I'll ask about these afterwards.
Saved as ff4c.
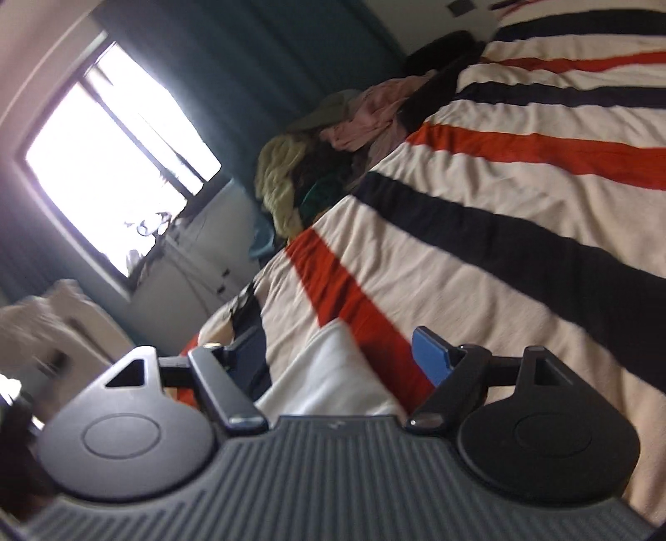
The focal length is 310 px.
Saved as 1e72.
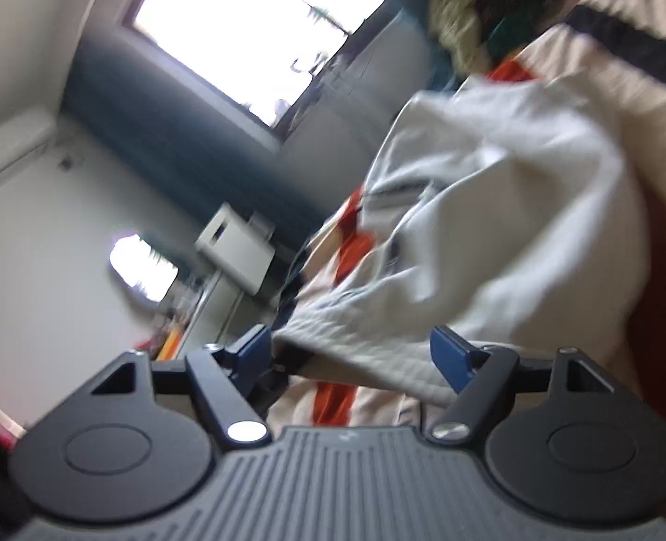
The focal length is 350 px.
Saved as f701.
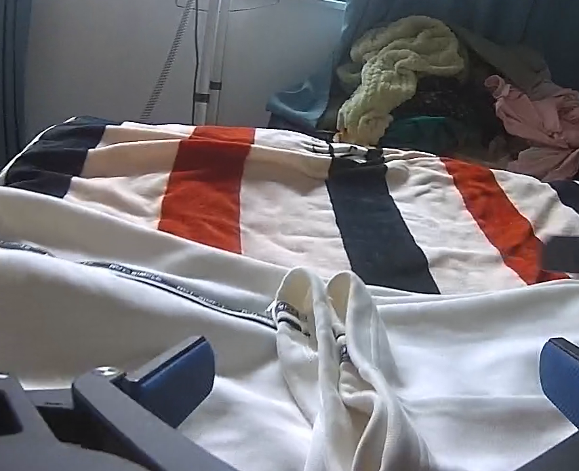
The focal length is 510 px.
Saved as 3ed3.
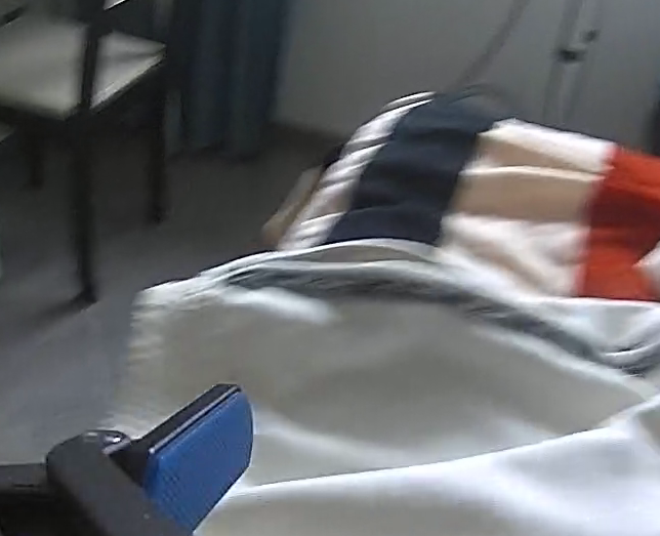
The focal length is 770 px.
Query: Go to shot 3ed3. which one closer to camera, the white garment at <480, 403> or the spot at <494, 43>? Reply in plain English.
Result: The white garment at <480, 403>.
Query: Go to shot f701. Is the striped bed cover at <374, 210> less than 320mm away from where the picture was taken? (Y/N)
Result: N
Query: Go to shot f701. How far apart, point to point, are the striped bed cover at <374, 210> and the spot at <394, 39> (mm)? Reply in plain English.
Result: About 1158mm.
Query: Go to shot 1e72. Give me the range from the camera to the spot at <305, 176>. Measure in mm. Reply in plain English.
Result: 2153mm from the camera.
